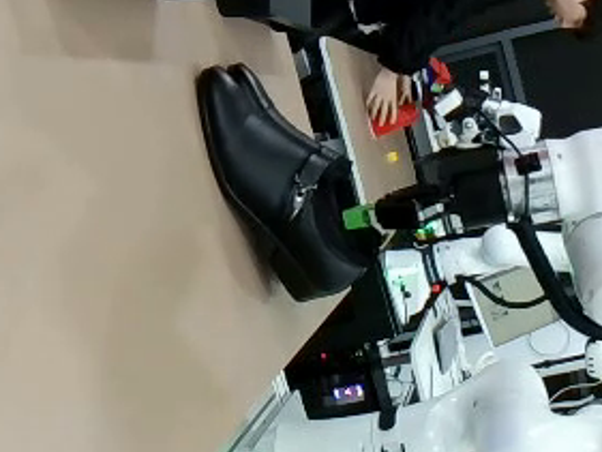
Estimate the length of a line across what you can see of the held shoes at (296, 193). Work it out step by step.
Physical size ≈ 26.5 cm
Opposite edges: (218, 65), (351, 283)
Size in the image = √((351 − 218)² + (283 − 65)²) = 255 px
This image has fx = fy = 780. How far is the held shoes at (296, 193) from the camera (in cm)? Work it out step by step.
Distance from the camera = focal length × physical size / size in the image = 780 × 26.5 / 255 = 81.1 cm
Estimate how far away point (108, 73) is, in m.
0.563
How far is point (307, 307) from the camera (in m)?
0.962
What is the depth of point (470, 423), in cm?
104.5
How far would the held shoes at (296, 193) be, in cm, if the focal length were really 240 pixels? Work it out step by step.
Distance from the camera = focal length × physical size / size in the image = 240 × 26.5 / 255 = 24.9 cm
